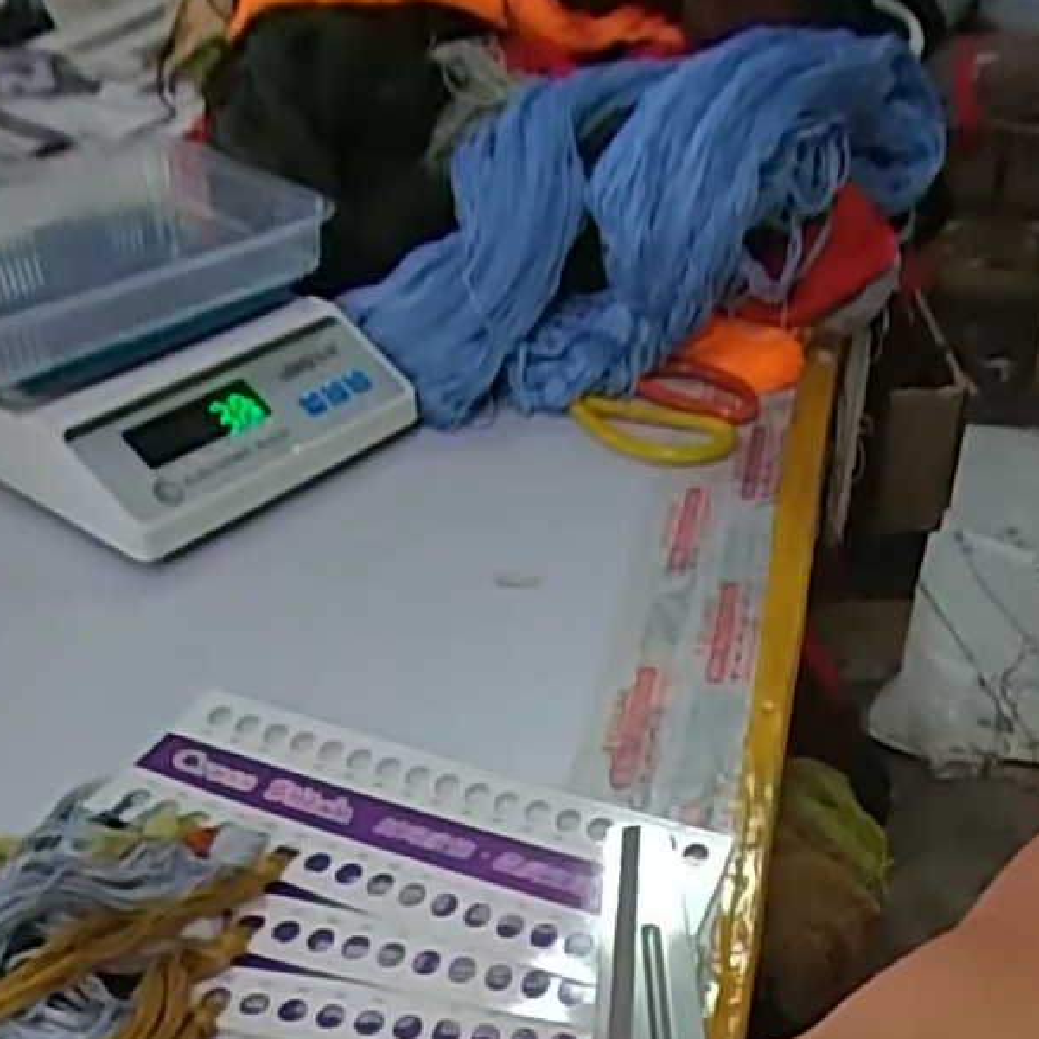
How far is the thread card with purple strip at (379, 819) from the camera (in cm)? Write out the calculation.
Endpoints: (140, 754), (713, 916)
True span ≈ 23.5 cm
Apparent span = √((713 - 140)² + (916 - 754)²) = 595 px
Focal length ≈ 1280 px
Distance = focal length × true span / apparent span = 1280 × 23.5 / 595 = 50.6 cm
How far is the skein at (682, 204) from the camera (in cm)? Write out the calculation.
Endpoints: (393, 364), (899, 36)
True span ≈ 36.7 cm
Apparent span = √((899 - 393)² + (364 - 36)²) = 603 px
Distance = focal length × true span / apparent span = 1280 × 36.7 / 603 = 77.9 cm
